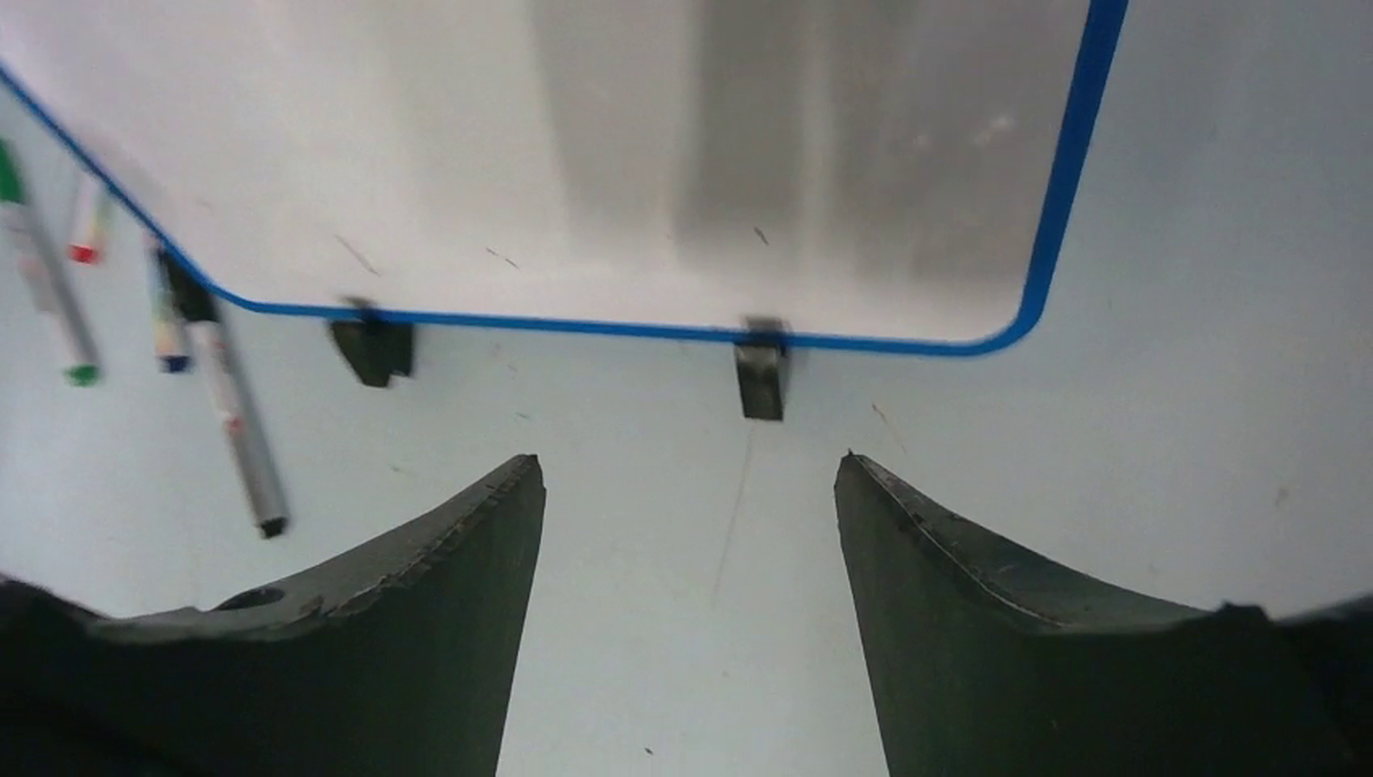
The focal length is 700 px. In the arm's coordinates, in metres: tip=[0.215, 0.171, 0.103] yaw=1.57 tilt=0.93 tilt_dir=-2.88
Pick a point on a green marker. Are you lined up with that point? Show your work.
Green marker: at (54, 306)
Where the gripper would land if lowered vertically: (779, 442)
Error right in the picture ≈ -0.351 m
Error up in the picture ≈ 0.059 m
Picture right, in the arm's axes = (cos(yaw), sin(yaw)) = (cos(1.57), sin(1.57)) = (0.001, 1.000)
Picture up, in the arm's axes = (-sin(yaw), cos(yaw)) = (-1.000, 0.001)
Move = error right × picture right + error up × picture up = -0.351 × (0.001, 1.000) + 0.059 × (-1.000, 0.001) = (-0.059, -0.351) m
New position = tip + move = (0.215, 0.171) + (-0.059, -0.351) = (0.156, -0.180) m
Distance to move = √((-0.059)² + (-0.351)²) = 0.356 m
Lined up (within 0.02 m)? 0.356 ≥ 0.02, so no
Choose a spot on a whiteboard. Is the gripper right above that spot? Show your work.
Whiteboard: at (659, 169)
Where the gripper would land if lowered vertically: (779, 442)
Error right in the picture ≈ -0.015 m
Error up in the picture ≈ 0.072 m
Picture right, in the arm's axes = (cos(yaw), sin(yaw)) = (cos(1.57), sin(1.57)) = (0.001, 1.000)
Picture up, in the arm's axes = (-sin(yaw), cos(yaw)) = (-1.000, 0.001)
Move = error right × picture right + error up × picture up = -0.015 × (0.001, 1.000) + 0.072 × (-1.000, 0.001) = (-0.072, -0.015) m
New position = tip + move = (0.215, 0.171) + (-0.072, -0.015) = (0.143, 0.156) m
Distance to move = √((-0.072)² + (-0.015)²) = 0.074 m
Lined up (within 0.02 m)? 0.074 ≥ 0.02, so no
